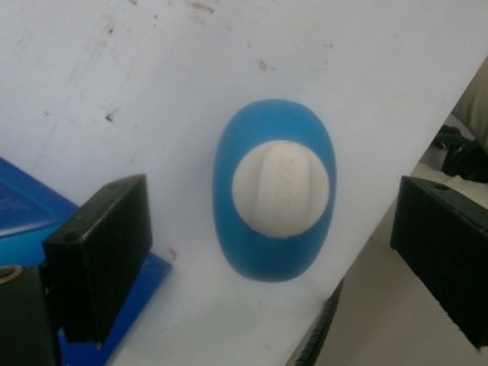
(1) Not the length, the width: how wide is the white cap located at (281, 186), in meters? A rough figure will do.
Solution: roughly 0.03 meters
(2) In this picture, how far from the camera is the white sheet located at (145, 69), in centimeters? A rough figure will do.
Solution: roughly 29 centimeters
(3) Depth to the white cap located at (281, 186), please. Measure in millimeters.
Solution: roughly 101 millimeters
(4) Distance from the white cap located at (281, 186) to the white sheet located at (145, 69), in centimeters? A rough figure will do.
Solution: roughly 24 centimeters
